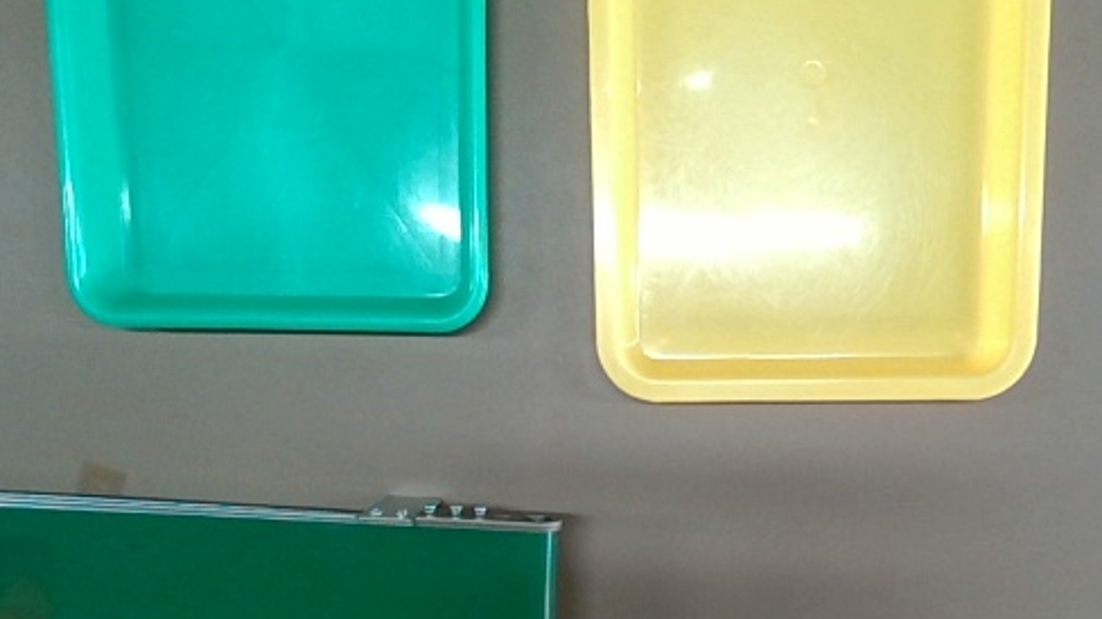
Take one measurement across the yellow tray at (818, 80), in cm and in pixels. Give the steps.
Real size ≈ 26.4 cm
Edges: (595, 150), (1042, 150)
Size in pixels = 1042 − 595 = 447 px
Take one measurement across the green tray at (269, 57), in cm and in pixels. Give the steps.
Real size ≈ 25.2 cm
Edges: (57, 115), (484, 115)
Size in pixels = 484 − 57 = 427 px
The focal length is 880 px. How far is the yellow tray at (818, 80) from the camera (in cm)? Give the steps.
Distance = focal length × real size ÷ size in pixels = 880 × 26.4 ÷ 447 = 52.0 cm
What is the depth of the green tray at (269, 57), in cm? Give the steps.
Distance = focal length × real size ÷ size in pixels = 880 × 25.2 ÷ 427 = 51.9 cm
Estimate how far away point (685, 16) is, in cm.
52.2
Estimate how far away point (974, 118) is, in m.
0.529
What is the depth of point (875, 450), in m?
0.557
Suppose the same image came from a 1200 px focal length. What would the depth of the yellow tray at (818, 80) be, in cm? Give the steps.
Distance = focal length × real size ÷ size in pixels = 1200 × 26.4 ÷ 447 = 70.9 cm
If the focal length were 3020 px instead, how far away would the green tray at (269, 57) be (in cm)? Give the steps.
Distance = focal length × real size ÷ size in pixels = 3020 × 25.2 ÷ 427 = 178.2 cm
